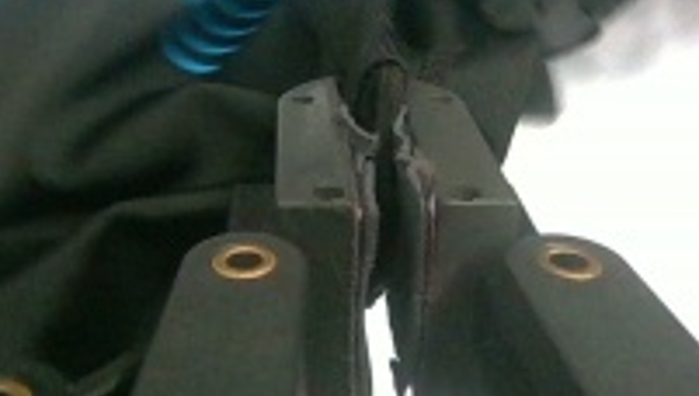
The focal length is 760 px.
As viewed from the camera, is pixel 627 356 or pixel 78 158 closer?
pixel 627 356

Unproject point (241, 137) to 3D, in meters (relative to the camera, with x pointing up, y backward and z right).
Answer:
(0.013, -0.160, -0.023)

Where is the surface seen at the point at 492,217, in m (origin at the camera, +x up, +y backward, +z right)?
(-0.002, -0.078, 0.014)

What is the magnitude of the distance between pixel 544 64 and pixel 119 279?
0.435 ft

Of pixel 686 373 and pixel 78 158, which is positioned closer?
pixel 686 373

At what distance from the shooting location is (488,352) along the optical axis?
7.7cm

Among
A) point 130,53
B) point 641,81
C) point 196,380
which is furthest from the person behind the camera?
point 641,81

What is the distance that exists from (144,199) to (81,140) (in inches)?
0.69

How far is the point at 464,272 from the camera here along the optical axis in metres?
0.08

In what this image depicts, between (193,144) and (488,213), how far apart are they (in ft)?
0.29

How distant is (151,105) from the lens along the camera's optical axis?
15.5 cm

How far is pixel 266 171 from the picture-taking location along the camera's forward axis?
16.1cm

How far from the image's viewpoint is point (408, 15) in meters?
0.19

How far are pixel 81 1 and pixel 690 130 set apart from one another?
0.16 m

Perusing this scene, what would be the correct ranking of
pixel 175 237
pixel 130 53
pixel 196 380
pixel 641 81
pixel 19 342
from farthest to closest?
pixel 641 81, pixel 130 53, pixel 175 237, pixel 19 342, pixel 196 380

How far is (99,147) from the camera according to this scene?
0.14m

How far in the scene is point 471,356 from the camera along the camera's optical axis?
8.1cm

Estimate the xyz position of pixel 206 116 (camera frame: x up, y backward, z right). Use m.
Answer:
(0.017, -0.158, -0.030)

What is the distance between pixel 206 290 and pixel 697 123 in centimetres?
17.7

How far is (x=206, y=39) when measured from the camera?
6.78 inches

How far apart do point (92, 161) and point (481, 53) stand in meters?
0.10

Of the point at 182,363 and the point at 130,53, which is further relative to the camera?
the point at 130,53

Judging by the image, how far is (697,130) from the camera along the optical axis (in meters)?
0.20
